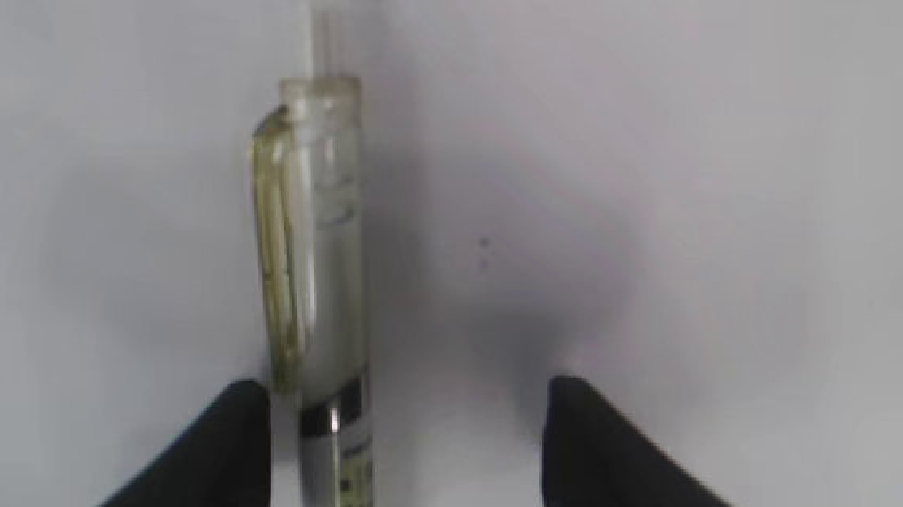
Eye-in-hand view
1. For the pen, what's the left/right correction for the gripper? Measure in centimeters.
Taken left-right from the claw, the pen is located 1.3 cm left.
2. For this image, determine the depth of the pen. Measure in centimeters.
The pen appears at a camera distance of 11.1 cm.
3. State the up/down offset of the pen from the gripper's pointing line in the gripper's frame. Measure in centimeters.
Seen from the wrist camera, the pen sits off the gripper axis vertically, at 1.7 cm up.
